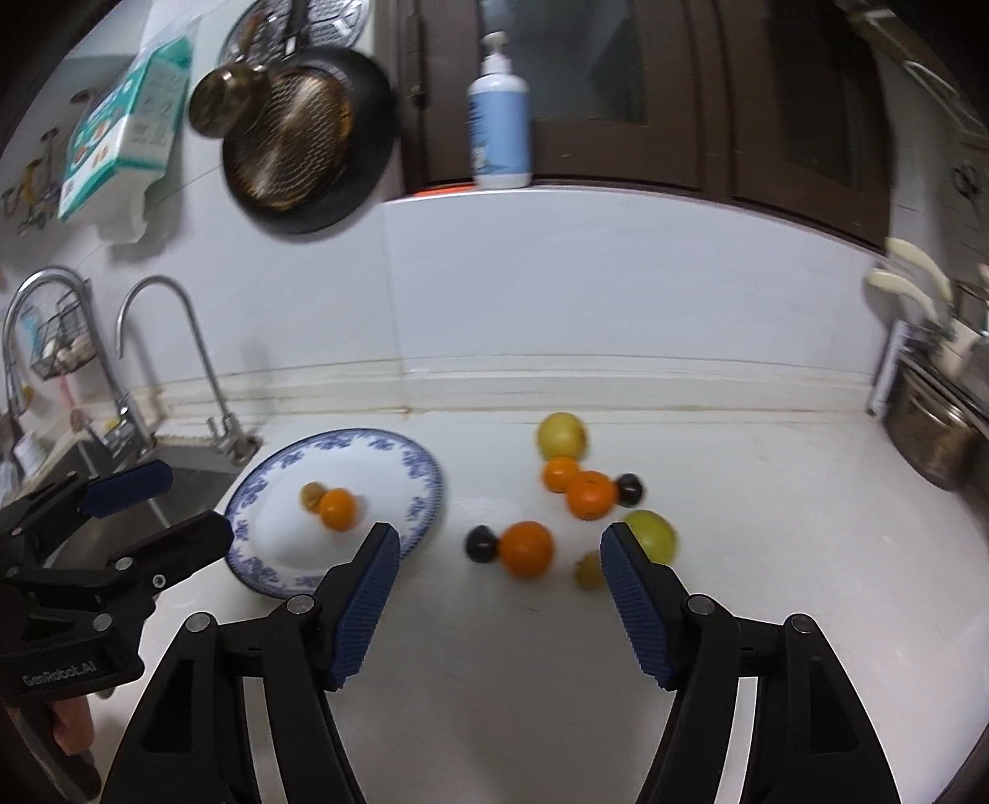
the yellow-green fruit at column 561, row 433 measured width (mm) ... 44
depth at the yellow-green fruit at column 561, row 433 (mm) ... 335
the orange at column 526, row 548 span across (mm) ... 37
